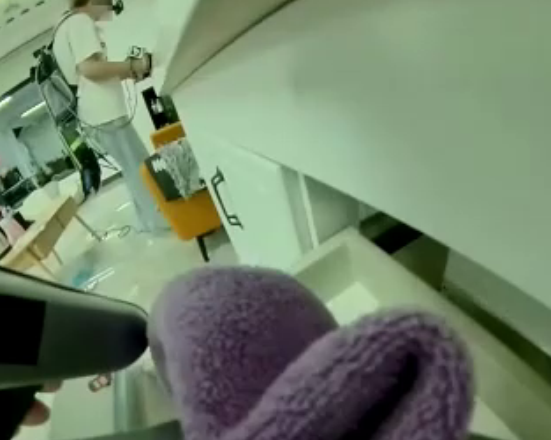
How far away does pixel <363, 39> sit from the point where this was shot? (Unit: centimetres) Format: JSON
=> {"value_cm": 7.6}
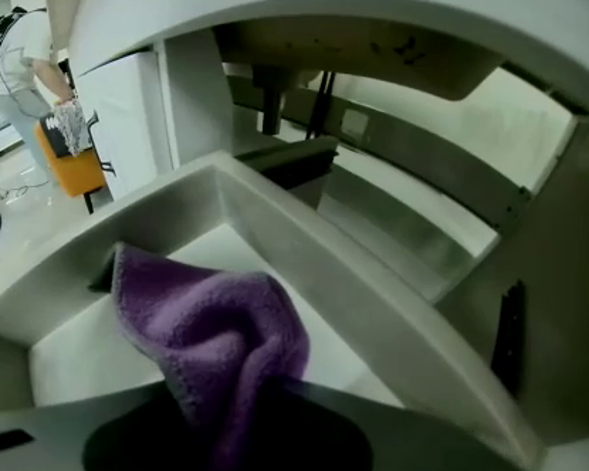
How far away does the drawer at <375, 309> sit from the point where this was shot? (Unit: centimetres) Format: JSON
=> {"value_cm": 9.1}
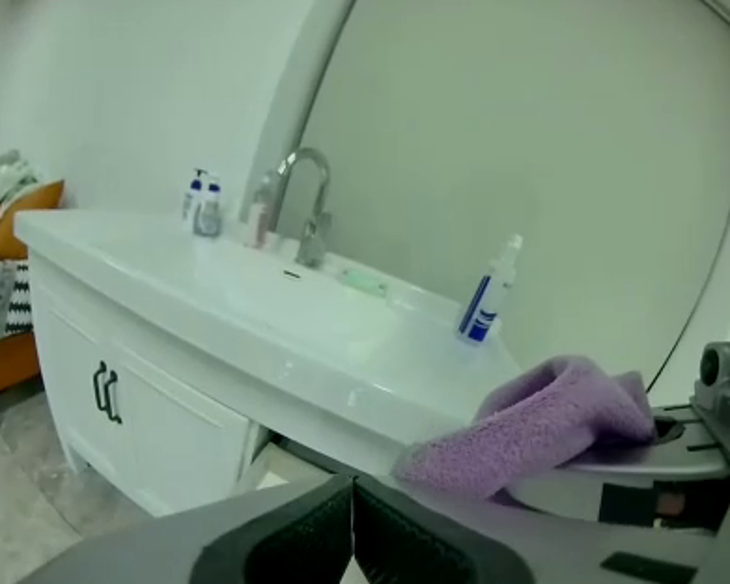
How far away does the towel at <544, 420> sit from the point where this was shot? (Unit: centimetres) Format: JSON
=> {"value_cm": 8.0}
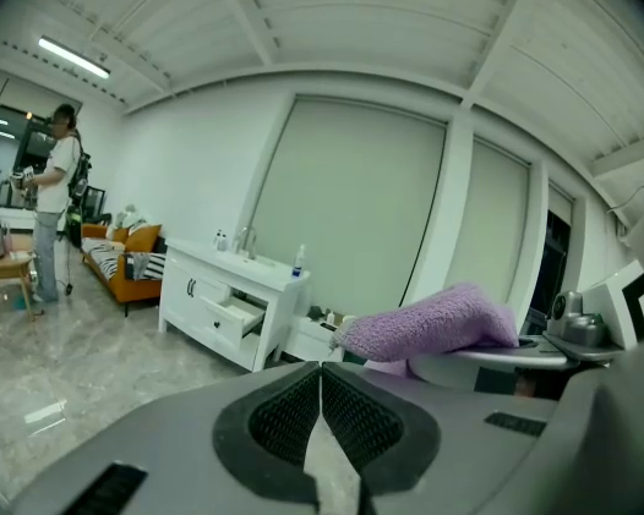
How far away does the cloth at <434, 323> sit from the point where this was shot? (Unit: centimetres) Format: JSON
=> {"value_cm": 8.0}
